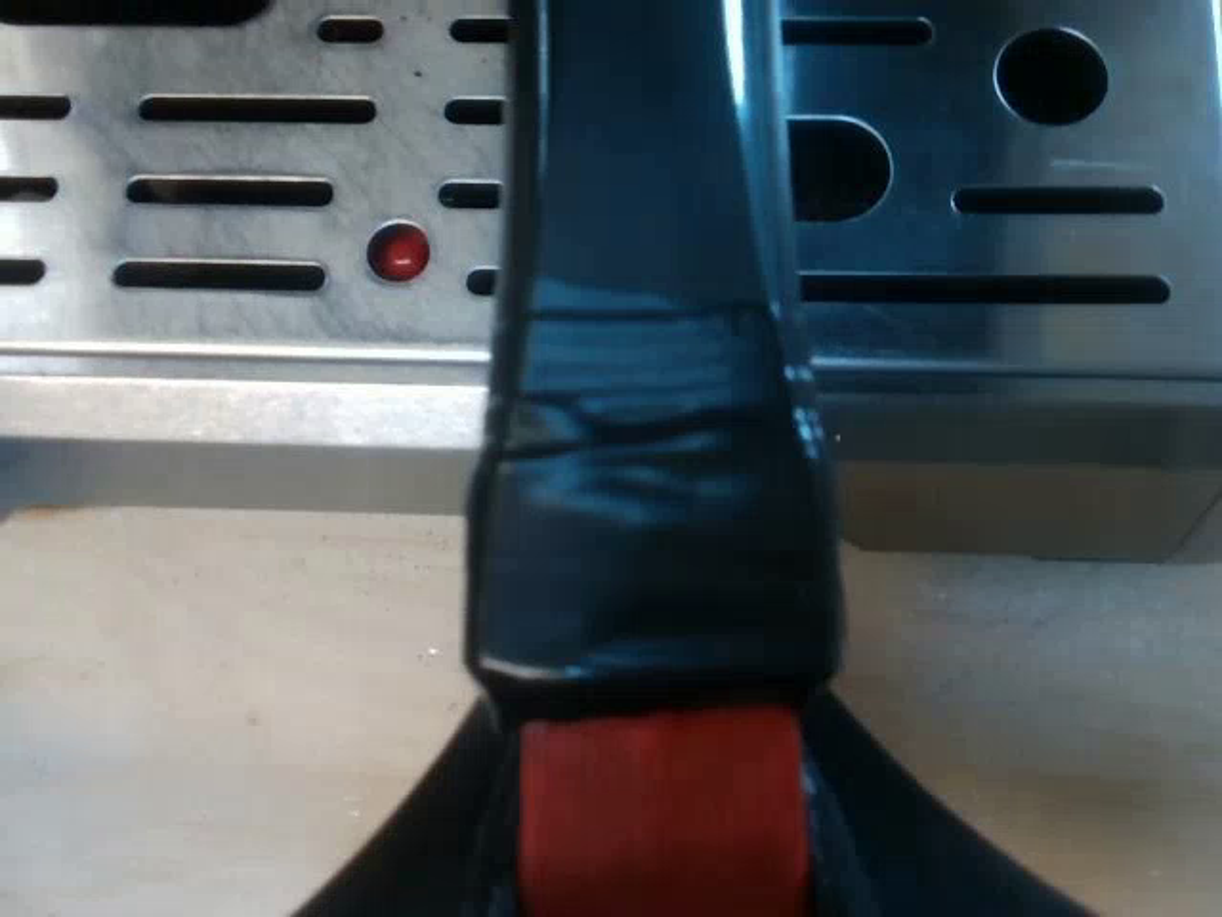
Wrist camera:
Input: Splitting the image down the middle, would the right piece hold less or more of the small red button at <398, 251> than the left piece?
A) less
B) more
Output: A
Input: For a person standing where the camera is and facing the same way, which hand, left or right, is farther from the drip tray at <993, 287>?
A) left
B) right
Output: A
